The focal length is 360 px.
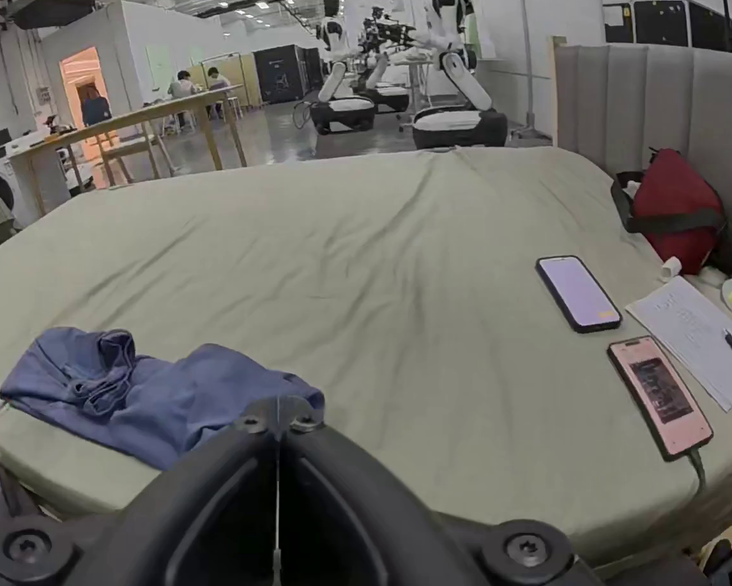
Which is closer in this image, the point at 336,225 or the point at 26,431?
the point at 26,431

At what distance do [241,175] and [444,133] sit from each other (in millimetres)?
1747

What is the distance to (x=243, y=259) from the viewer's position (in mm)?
618

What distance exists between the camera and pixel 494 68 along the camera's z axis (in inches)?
129.54

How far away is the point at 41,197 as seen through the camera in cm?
189.8

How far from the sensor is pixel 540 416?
334 millimetres

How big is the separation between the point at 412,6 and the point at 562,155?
17.653 ft

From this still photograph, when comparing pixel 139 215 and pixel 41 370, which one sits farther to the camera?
pixel 139 215

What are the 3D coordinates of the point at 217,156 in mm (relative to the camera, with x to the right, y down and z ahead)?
(-867, -810, 1919)

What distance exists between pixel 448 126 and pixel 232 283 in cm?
226.7

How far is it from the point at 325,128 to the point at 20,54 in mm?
6985

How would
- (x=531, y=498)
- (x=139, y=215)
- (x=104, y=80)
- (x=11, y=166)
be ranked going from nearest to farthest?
(x=531, y=498)
(x=139, y=215)
(x=11, y=166)
(x=104, y=80)

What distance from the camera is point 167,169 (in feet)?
10.29

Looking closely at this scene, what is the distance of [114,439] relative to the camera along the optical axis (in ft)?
0.98

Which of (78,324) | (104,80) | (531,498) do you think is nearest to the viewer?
(531,498)

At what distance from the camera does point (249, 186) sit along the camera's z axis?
0.99 m

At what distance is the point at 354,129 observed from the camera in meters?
3.69

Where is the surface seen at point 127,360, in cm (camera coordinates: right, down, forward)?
(-28.3, 9.1, 37.1)

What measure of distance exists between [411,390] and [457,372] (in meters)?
0.06

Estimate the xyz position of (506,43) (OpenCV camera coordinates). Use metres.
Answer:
(1.546, -2.344, 2.895)

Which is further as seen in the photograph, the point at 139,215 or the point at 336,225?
the point at 139,215

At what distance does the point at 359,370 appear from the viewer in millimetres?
403

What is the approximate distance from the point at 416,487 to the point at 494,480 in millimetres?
69
